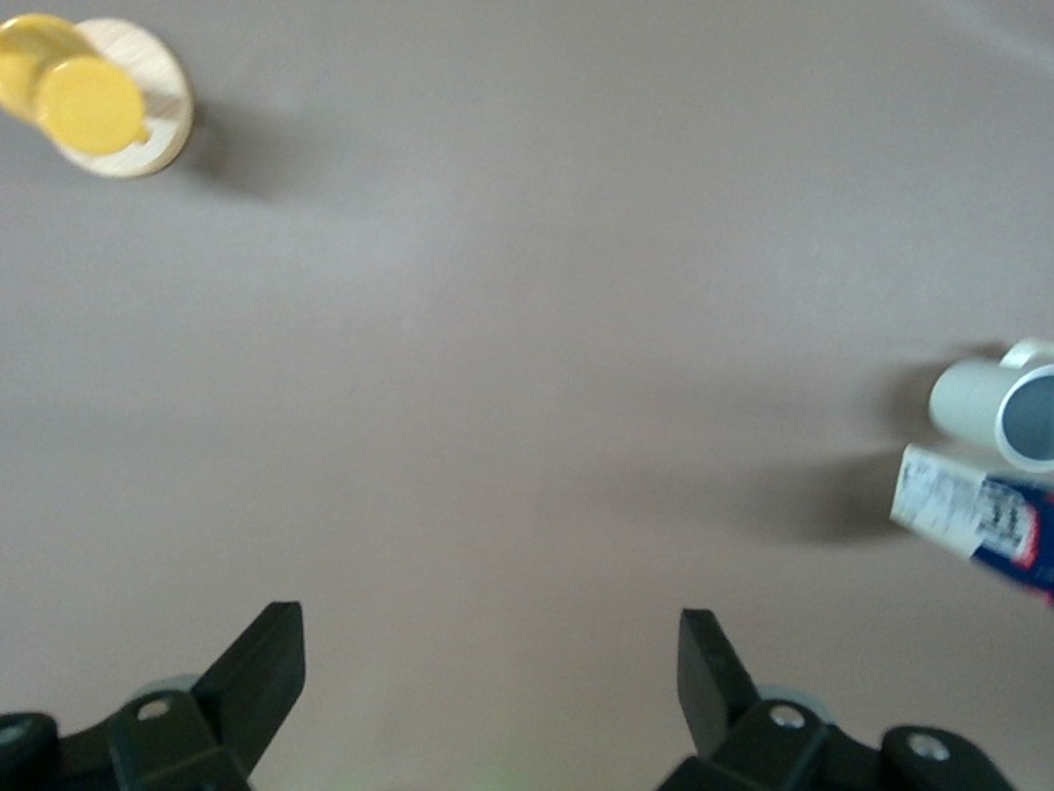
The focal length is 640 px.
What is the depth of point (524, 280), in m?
0.592
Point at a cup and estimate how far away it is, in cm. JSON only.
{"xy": [1005, 411], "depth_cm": 53.3}
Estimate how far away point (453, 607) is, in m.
0.644
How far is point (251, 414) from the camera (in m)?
0.615
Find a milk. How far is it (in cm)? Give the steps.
Position in the image: (988, 519)
Edge pixels: (962, 558), (1005, 476)
Apparent size = sqrt((1005 - 962)^2 + (558 - 476)^2) = 93 px
Actual size ≈ 7.7 cm
Distance from the camera = focal length * actual size / apparent size = 640 * 7.7 / 93 = 53.0 cm
